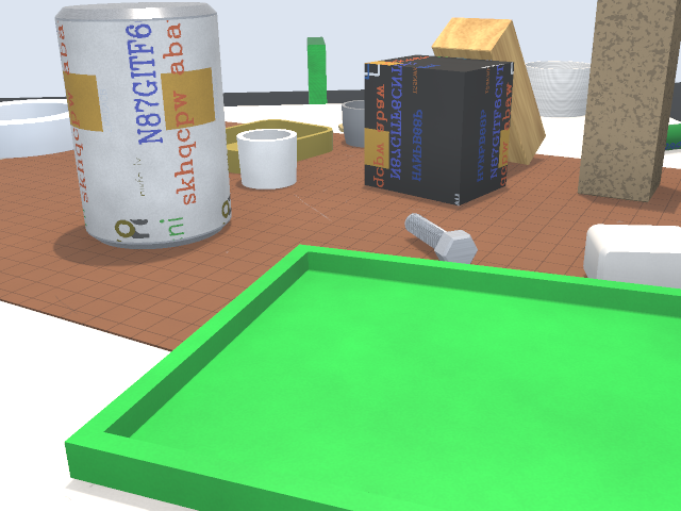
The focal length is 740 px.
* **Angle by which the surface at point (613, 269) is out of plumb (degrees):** 0
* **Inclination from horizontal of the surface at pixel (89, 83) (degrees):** 90
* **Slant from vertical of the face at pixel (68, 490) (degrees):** 90
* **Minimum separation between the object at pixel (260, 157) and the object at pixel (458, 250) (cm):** 11.5
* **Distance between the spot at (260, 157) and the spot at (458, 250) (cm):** 16.6
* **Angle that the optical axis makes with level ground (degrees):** 21
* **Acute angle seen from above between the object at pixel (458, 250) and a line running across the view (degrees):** 68
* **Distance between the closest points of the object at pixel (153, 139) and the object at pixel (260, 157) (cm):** 4.3
